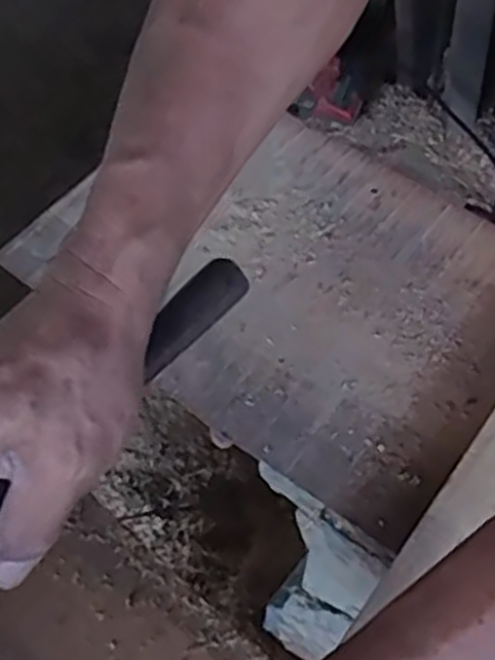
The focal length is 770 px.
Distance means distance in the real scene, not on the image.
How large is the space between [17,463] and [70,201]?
1.008 feet

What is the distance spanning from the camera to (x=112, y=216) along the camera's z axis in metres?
0.294

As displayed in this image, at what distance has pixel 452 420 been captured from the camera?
1.508 ft

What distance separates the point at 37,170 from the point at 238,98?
1.024m

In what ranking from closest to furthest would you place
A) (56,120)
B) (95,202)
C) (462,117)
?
(95,202)
(462,117)
(56,120)

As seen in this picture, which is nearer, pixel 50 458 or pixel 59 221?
pixel 50 458

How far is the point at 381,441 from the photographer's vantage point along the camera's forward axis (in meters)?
0.451

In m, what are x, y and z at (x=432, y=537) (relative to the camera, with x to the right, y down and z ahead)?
(0.093, 0.105, 0.394)

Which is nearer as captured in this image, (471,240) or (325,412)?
(325,412)

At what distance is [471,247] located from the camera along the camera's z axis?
1.734ft

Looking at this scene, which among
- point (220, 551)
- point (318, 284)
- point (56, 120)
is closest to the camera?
point (318, 284)

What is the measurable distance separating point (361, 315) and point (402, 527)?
0.137 meters

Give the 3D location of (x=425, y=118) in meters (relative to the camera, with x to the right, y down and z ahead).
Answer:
(0.282, -0.336, 1.208)

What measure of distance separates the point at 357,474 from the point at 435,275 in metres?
0.154

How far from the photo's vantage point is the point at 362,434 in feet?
1.488

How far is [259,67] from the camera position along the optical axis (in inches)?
12.46

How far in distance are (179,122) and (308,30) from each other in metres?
0.072

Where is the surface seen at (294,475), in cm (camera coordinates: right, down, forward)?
(2.7, 8.2, 44.1)

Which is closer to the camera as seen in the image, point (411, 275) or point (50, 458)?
point (50, 458)

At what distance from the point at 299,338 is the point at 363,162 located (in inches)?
6.45

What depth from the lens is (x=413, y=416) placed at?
460mm

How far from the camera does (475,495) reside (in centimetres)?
40.8

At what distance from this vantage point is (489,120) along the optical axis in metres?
1.197
